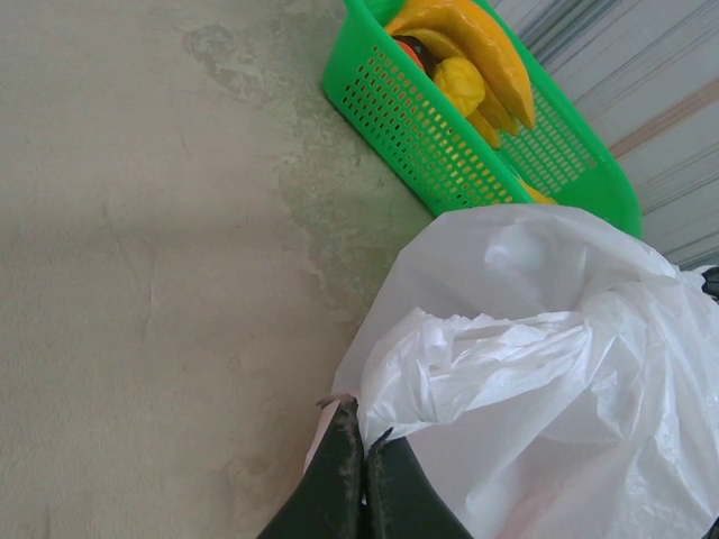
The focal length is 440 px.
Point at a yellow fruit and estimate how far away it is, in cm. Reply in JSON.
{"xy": [457, 78], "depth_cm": 44.3}
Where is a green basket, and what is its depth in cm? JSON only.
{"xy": [380, 90], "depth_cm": 36.0}
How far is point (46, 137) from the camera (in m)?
0.245
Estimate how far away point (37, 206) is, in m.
0.227
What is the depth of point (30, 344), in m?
0.200
